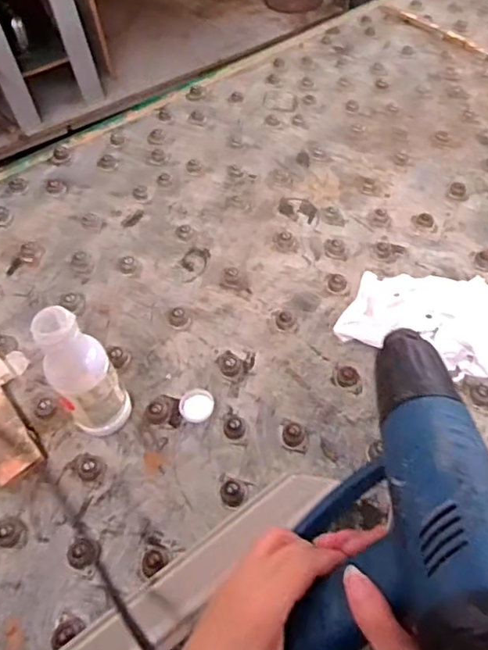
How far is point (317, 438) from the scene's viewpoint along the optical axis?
654 mm

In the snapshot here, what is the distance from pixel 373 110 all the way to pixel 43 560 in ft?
2.61

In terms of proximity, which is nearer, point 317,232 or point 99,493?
point 99,493

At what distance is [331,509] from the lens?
413 millimetres

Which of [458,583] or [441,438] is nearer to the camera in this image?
[458,583]

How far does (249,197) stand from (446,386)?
0.53 meters

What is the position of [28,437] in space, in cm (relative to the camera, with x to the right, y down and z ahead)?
(-23.2, 11.7, 66.5)

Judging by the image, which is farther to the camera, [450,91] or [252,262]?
[450,91]

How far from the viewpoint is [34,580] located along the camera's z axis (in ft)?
1.99

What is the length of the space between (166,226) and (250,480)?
15.23 inches

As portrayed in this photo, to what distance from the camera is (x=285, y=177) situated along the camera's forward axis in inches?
34.07

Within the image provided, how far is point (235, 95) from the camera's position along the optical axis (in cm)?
97.6

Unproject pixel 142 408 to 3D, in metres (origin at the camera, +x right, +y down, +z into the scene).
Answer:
(-0.114, 0.093, 0.686)

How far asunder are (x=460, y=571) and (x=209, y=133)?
2.590 feet

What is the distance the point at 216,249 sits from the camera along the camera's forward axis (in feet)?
2.63

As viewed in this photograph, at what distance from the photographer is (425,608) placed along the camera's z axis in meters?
0.31

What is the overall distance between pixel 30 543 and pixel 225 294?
0.35m

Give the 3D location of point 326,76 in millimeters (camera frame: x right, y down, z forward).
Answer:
(155, -470, 986)

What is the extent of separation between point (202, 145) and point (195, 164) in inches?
1.75

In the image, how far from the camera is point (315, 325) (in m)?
0.73

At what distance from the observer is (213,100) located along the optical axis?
38.35 inches

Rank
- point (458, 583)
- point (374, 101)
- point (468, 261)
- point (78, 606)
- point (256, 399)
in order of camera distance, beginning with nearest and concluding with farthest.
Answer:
point (458, 583) → point (78, 606) → point (256, 399) → point (468, 261) → point (374, 101)

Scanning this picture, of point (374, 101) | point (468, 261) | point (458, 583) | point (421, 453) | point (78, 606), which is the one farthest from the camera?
point (374, 101)
